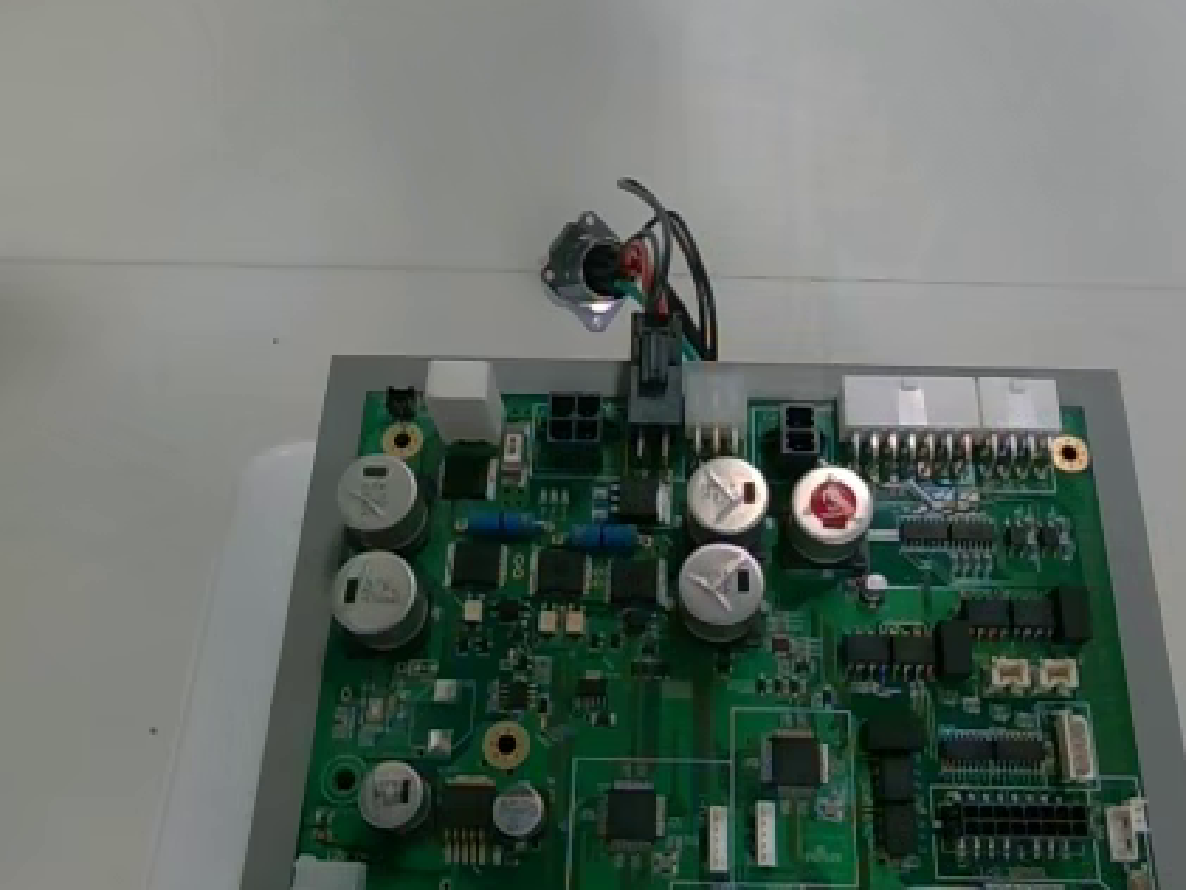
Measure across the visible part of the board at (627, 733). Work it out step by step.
Real span ~ 17.3 cm
Edge pixels: (314, 727), (1133, 743)
Span in the image = sqrt((1133 - 314)**2 + (743 - 727)**2) = 819 px
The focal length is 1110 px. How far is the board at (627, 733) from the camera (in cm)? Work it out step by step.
Distance from the camera = focal length * real span / span in the image = 1110 * 17.3 / 819 = 23.4 cm
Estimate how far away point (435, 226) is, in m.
0.468
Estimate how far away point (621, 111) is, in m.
0.498
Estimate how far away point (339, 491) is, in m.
0.242
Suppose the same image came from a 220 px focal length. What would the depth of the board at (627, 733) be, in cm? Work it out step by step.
Distance from the camera = focal length * real span / span in the image = 220 * 17.3 / 819 = 4.6 cm
